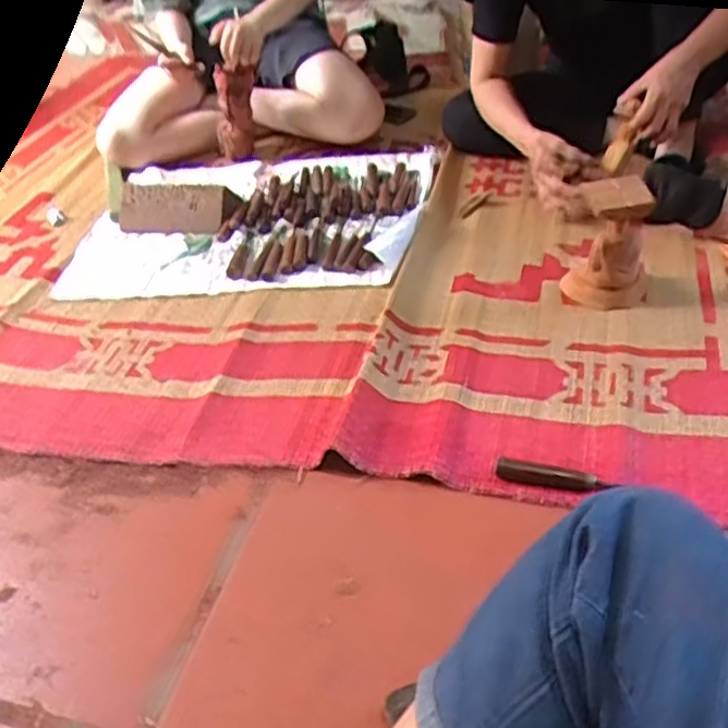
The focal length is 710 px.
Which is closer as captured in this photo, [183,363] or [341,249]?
[183,363]

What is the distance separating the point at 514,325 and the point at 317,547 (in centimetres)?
45.9

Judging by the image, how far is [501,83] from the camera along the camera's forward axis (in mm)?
1202

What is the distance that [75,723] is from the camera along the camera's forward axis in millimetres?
654

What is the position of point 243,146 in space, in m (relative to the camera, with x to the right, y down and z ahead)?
(-0.251, -0.453, 1.484)

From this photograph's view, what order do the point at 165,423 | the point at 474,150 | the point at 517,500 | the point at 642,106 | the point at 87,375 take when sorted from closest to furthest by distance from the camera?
the point at 517,500 → the point at 165,423 → the point at 87,375 → the point at 642,106 → the point at 474,150

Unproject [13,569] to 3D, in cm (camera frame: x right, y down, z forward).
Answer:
(-38.4, 22.5, 78.0)

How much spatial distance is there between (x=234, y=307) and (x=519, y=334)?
44.1cm

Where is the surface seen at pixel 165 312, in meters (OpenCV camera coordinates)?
(-0.314, -0.082, 1.123)

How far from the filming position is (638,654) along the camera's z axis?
438mm

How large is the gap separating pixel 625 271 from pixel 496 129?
447 mm

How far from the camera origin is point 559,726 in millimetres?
453

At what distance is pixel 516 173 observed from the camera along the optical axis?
134.3cm

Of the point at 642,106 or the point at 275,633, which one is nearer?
the point at 275,633

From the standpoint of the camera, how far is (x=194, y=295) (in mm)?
1161

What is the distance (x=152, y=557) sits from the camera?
2.560 ft

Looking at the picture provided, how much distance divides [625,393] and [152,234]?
0.861 m

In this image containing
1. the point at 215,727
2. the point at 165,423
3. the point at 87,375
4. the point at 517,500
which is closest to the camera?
the point at 215,727

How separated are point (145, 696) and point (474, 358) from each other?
22.73 inches

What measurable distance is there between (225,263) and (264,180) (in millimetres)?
301

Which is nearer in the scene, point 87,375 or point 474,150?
point 87,375

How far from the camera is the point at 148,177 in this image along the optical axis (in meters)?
1.475

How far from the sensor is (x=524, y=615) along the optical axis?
482 millimetres
